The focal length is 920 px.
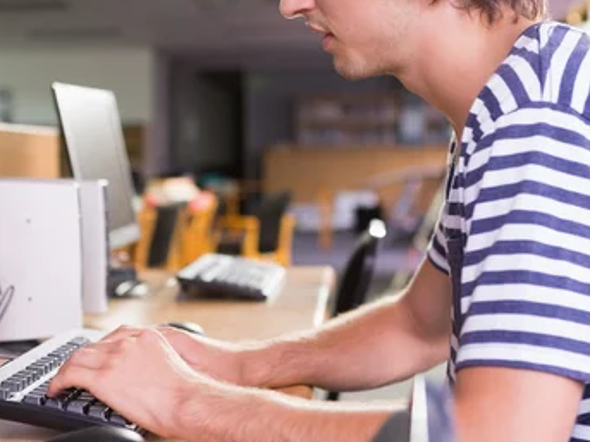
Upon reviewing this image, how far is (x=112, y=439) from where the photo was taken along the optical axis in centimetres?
80

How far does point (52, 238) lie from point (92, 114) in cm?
75

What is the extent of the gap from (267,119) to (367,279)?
45.3ft

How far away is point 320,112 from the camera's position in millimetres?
15071

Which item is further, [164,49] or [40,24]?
[164,49]

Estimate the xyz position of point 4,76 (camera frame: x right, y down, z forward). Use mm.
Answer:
(-4122, -2046, 12686)

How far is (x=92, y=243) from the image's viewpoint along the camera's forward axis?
1.79 m

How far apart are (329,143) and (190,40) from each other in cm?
368

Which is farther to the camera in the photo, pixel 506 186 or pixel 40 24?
pixel 40 24

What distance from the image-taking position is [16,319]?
59.5 inches

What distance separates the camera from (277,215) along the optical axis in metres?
6.44

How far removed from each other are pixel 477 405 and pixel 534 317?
9cm

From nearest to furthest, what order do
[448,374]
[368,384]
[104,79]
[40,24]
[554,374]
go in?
[554,374] < [448,374] < [368,384] < [40,24] < [104,79]

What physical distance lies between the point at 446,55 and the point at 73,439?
60 centimetres

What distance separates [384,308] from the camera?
55.9 inches

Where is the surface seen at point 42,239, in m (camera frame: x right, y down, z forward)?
(-0.43, 0.03, 1.55)

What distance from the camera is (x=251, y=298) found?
6.84 ft

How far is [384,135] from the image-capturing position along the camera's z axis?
14.9m

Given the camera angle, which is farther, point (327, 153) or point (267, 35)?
point (327, 153)

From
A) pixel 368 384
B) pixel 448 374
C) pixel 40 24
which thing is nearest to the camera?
pixel 448 374

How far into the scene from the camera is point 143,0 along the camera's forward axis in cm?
887

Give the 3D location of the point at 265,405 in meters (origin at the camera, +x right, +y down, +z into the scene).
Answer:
(-0.03, 0.18, 0.93)

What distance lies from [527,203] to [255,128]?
1505 cm
